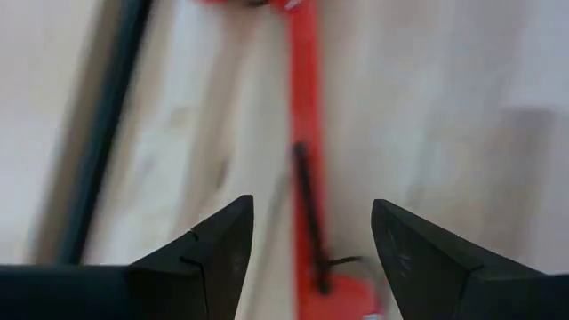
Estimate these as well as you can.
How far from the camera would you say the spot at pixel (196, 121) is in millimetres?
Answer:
266mm.
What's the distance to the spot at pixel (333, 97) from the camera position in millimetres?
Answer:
209mm.
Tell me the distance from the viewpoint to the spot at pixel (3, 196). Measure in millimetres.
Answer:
406mm.
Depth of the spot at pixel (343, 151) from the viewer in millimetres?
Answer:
200mm.
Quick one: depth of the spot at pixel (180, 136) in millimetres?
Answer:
273mm.
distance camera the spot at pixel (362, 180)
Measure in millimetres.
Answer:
191mm.
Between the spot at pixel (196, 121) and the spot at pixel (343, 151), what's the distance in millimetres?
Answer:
142mm.
